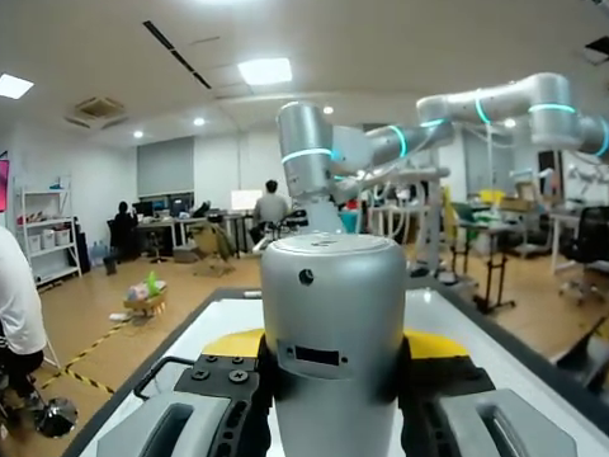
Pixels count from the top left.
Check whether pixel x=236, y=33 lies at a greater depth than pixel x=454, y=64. No
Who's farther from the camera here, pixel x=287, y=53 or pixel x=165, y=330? Pixel x=287, y=53
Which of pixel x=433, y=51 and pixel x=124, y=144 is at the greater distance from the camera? Pixel x=124, y=144
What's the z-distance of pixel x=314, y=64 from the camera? ~2.82 meters
